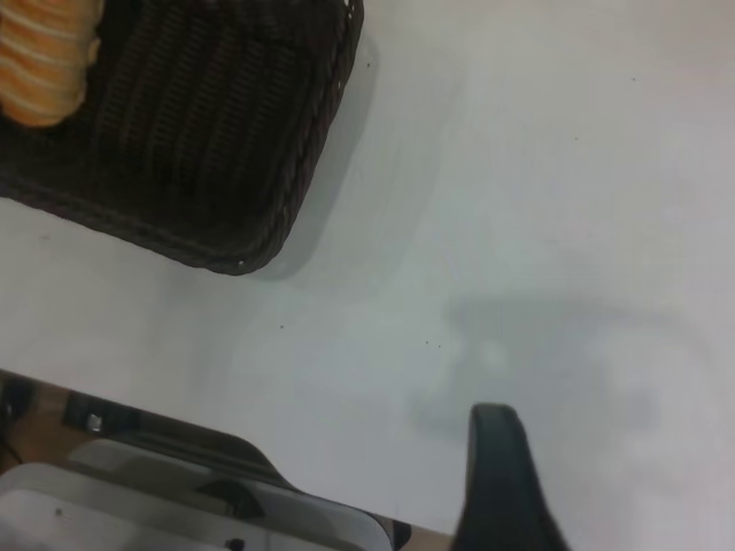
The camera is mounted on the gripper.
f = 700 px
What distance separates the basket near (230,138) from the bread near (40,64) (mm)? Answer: ~130 mm
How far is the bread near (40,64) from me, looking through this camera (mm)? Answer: ~467 mm
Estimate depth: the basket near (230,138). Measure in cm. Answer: ~50.6 cm
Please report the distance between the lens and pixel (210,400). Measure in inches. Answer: ~20.2 in
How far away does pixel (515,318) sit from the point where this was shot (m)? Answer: ~0.498 m
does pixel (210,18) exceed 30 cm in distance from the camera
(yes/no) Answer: yes
